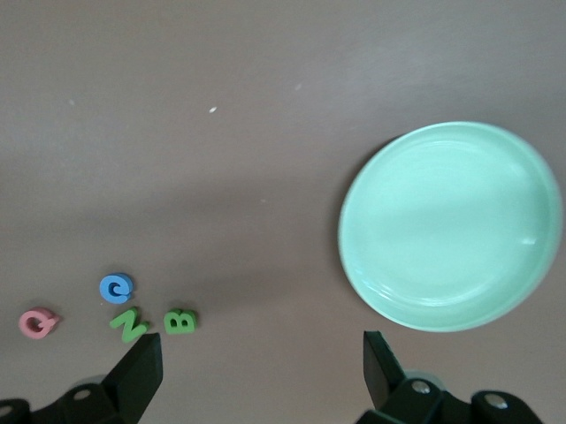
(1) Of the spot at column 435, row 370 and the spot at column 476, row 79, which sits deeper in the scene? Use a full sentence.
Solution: Of the two, the spot at column 435, row 370 and the spot at column 476, row 79, the farther is the spot at column 435, row 370.
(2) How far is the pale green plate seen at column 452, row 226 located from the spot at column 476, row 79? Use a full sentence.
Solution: The pale green plate seen at column 452, row 226 and the spot at column 476, row 79 sit about 137 mm from each other.
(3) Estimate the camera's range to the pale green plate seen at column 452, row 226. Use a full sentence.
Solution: Relative to the camera, the pale green plate seen at column 452, row 226 sits at a depth of 333 mm.
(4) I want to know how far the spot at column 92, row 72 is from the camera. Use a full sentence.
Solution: In this image, the depth of the spot at column 92, row 72 is roughly 315 mm.
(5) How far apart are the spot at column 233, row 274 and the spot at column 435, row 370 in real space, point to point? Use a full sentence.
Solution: The direct distance between the spot at column 233, row 274 and the spot at column 435, row 370 works out to 243 mm.
